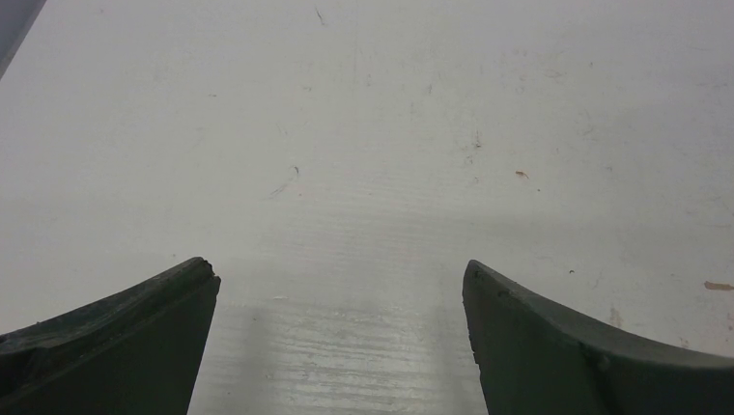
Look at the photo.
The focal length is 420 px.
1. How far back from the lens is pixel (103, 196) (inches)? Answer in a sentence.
Seen from the camera, pixel (103, 196) lies at a depth of 8.3 inches.
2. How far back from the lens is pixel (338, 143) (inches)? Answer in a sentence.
Seen from the camera, pixel (338, 143) lies at a depth of 9.0 inches.
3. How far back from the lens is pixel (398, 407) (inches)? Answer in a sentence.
Seen from the camera, pixel (398, 407) lies at a depth of 6.6 inches.
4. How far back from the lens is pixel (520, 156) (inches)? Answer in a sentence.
Seen from the camera, pixel (520, 156) lies at a depth of 8.8 inches.
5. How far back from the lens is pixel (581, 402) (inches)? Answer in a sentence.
Seen from the camera, pixel (581, 402) lies at a depth of 3.0 inches.
